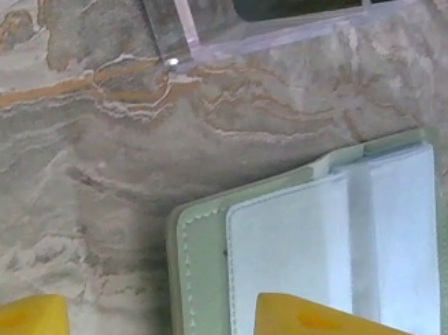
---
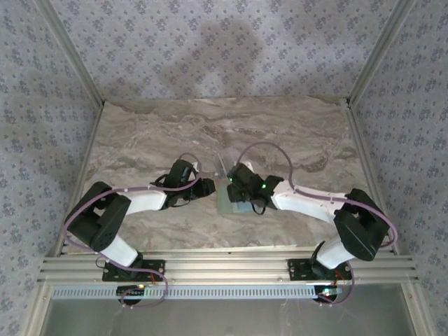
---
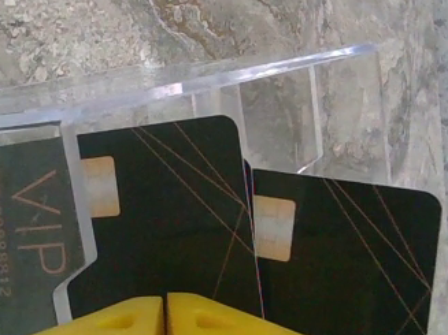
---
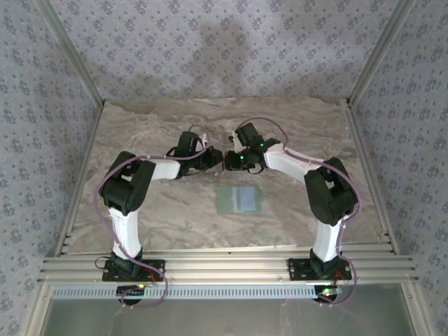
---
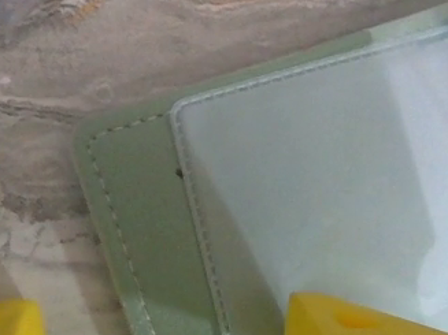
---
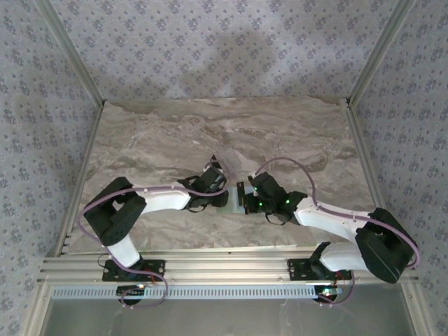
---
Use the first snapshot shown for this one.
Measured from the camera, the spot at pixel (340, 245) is 17 centimeters away.
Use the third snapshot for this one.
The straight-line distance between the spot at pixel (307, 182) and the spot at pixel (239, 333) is 4 centimeters.
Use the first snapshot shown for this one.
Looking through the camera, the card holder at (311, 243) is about 16 centimeters away.
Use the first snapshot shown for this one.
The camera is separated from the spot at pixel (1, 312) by 8 centimeters.
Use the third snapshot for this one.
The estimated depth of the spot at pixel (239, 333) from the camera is 8 centimeters.
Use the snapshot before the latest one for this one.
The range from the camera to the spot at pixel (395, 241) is 11 centimeters.
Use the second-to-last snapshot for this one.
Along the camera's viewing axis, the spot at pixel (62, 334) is 9 centimeters out.
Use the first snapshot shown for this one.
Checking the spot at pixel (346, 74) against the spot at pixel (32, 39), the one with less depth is the spot at pixel (32, 39).
